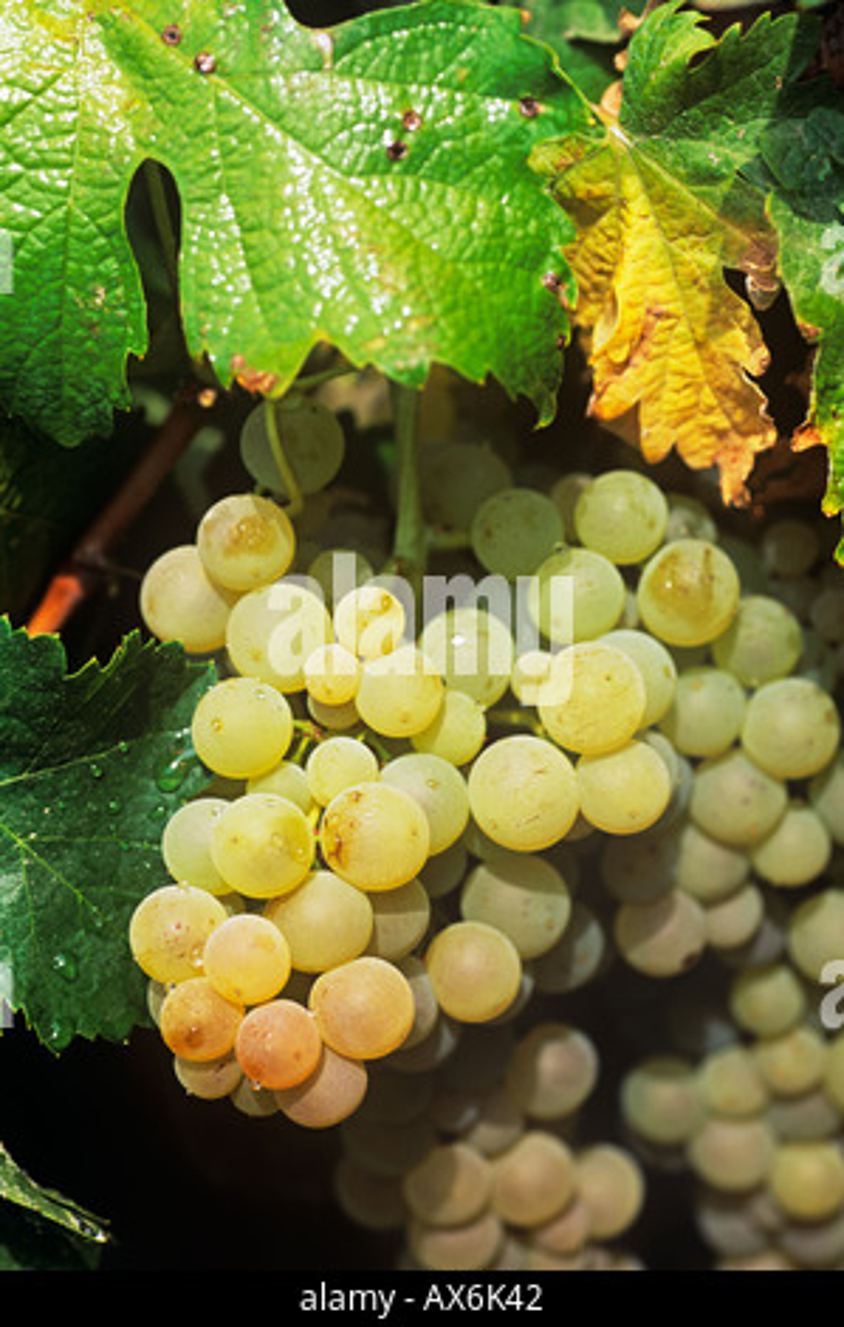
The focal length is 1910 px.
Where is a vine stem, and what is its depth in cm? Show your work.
Location: (407, 492)
Edge pixels: (405, 388), (416, 602)
Size in the image = sqrt((416 - 405)^2 + (602 - 388)^2) = 214 px
True size ≈ 3.1 cm
Distance = focal length * true size / size in the image = 1910 * 3.1 / 214 = 27.7 cm
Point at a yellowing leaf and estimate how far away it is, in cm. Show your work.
Location: (667, 309)
Edge pixels: (611, 125), (732, 501)
Size in the image = sqrt((732 - 611)^2 + (501 - 125)^2) = 395 px
True size ≈ 5.5 cm
Distance = focal length * true size / size in the image = 1910 * 5.5 / 395 = 26.6 cm
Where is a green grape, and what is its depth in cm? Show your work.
Location: (523, 794)
Edge pixels: (501, 738), (549, 845)
Size in the image = sqrt((549 - 501)^2 + (845 - 738)^2) = 117 px
True size ≈ 1.6 cm
Distance = focal length * true size / size in the image = 1910 * 1.6 / 117 = 26.1 cm
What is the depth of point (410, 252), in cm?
24.4
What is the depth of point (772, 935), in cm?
30.4
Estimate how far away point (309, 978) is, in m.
0.254
